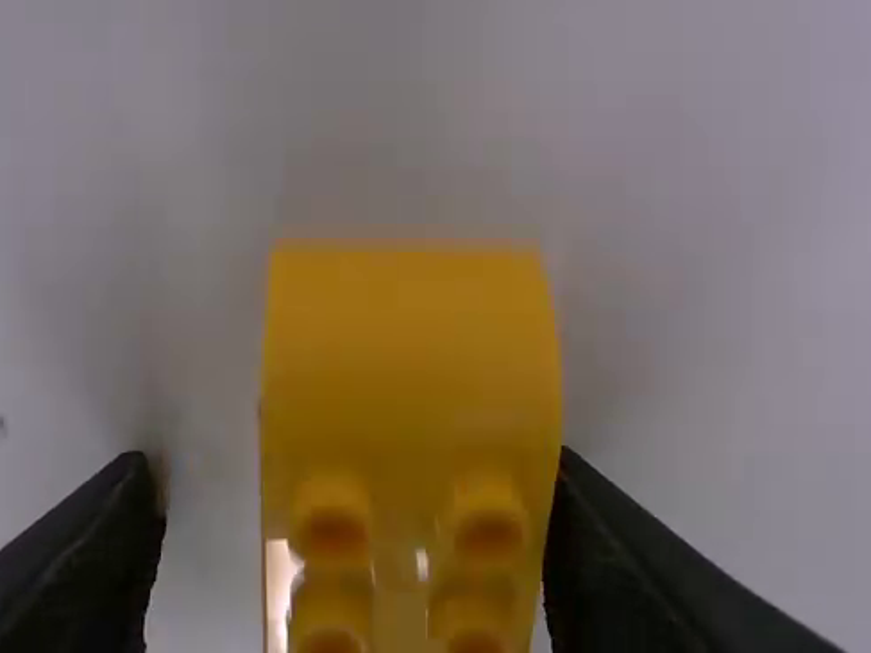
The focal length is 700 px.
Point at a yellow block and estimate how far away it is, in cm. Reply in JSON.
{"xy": [412, 351], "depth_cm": 7.3}
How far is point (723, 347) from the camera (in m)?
0.091
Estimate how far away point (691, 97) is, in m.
0.080
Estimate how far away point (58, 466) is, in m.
0.095
